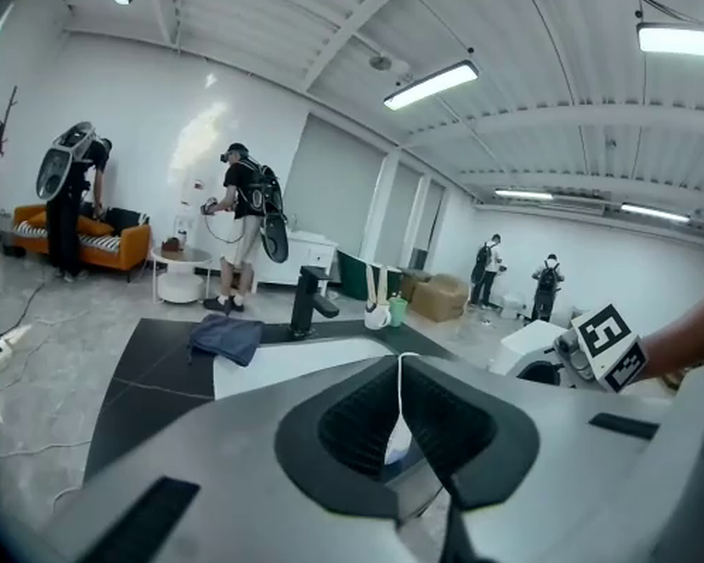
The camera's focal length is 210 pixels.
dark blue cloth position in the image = (228, 337)
